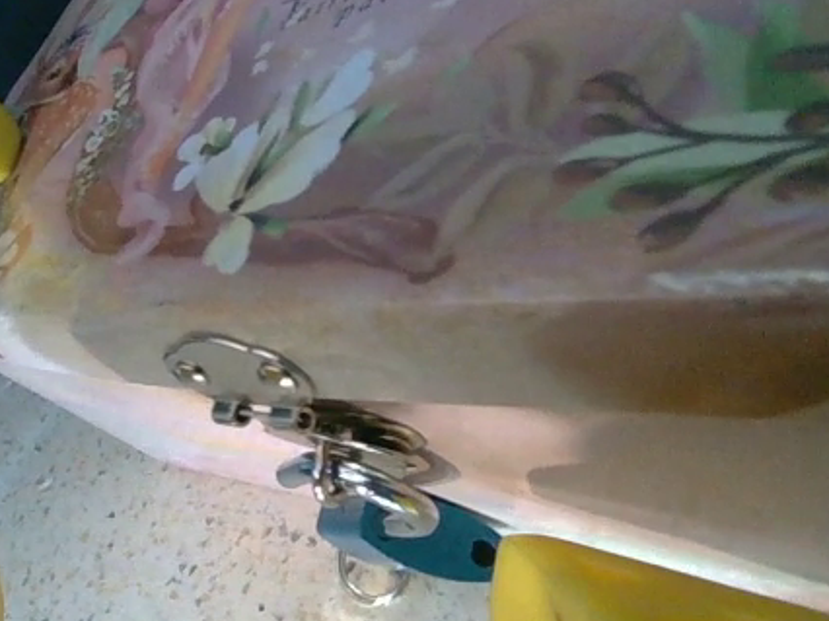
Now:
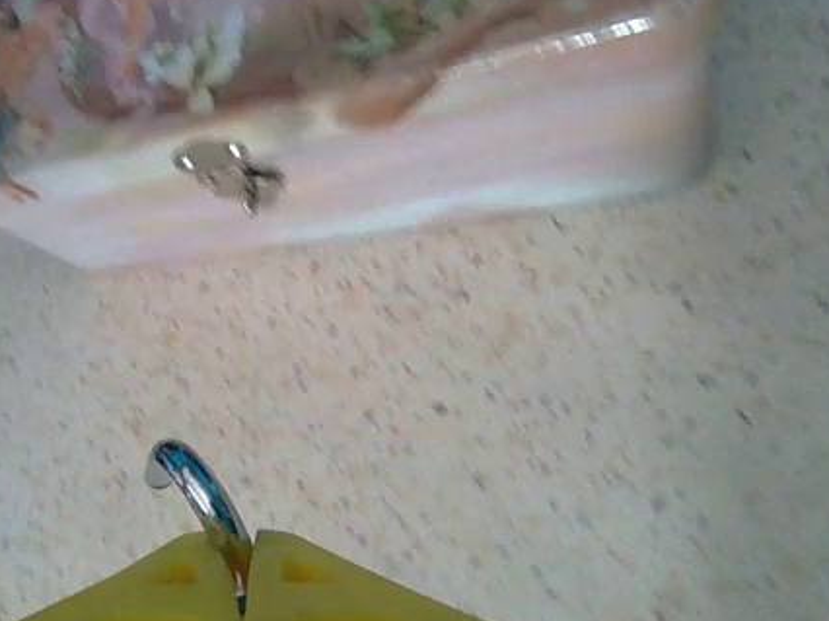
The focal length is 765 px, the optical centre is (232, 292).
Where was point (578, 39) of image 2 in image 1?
out of view
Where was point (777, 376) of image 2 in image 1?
out of view
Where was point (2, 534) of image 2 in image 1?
out of view
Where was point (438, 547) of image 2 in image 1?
out of view
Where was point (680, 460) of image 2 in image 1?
out of view
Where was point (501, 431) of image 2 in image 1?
out of view
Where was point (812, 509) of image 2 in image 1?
out of view
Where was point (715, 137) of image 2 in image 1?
out of view
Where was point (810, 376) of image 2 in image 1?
out of view
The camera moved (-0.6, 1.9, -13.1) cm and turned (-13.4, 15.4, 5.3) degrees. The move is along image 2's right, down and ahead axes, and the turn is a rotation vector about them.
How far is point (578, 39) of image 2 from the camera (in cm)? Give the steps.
Match in image 1: out of view, so can't triangulate
Depth by eye: about 15.6 cm
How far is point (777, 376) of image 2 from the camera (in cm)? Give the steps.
Match in image 1: out of view, so can't triangulate
Depth by eye: about 19.0 cm
